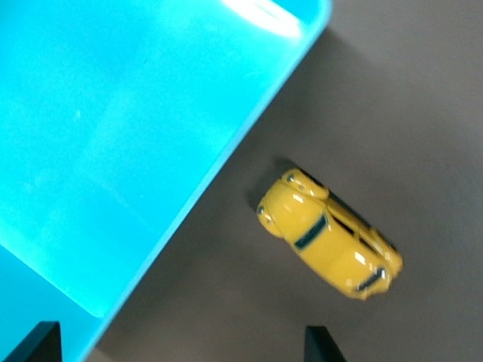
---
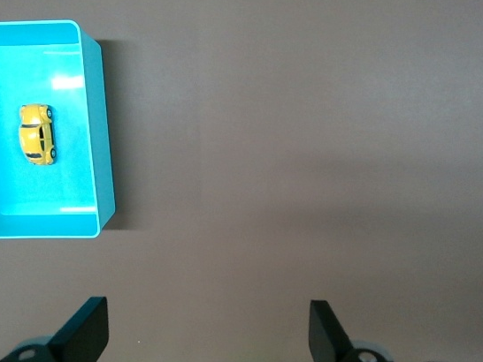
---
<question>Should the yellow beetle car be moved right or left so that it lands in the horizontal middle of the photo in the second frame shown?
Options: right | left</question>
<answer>right</answer>
